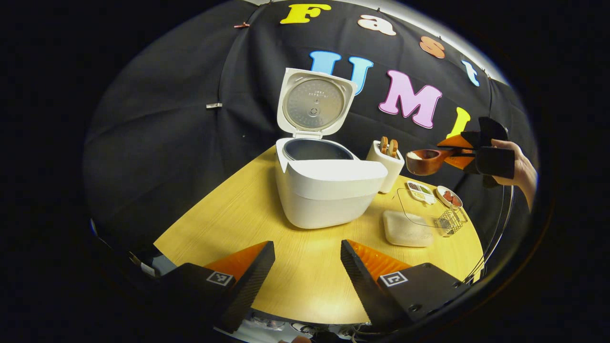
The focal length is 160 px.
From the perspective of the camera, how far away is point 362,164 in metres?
0.30

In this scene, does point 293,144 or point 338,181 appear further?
point 293,144

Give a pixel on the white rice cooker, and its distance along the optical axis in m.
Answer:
(326, 190), 0.272 m

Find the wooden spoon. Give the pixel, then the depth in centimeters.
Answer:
(426, 161), 22.1 centimeters

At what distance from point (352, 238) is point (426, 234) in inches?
10.51

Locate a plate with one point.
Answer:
[449,196]

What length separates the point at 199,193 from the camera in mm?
775

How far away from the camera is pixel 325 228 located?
1.258 feet

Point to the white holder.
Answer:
(387,164)

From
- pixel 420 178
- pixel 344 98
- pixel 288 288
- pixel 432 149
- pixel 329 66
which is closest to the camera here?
pixel 288 288

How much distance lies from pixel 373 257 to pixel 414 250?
0.39m

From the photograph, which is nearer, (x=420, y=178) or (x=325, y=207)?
(x=325, y=207)

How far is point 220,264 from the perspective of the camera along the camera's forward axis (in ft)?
0.29

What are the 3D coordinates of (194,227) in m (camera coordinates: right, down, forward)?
(-0.281, 0.152, 0.286)

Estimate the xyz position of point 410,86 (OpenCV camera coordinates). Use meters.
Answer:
(0.554, -0.535, 0.535)

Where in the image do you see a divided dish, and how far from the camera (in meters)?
(420, 190), 0.605 meters

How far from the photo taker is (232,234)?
1.011ft

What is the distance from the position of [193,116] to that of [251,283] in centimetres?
85.6

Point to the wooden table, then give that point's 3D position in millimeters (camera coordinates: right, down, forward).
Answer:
[228,215], at (-206, 122, 356)

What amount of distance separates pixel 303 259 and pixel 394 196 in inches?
18.72

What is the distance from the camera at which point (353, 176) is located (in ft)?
0.90

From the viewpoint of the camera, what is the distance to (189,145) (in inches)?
24.42

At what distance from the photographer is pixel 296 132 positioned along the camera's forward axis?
1.621 feet
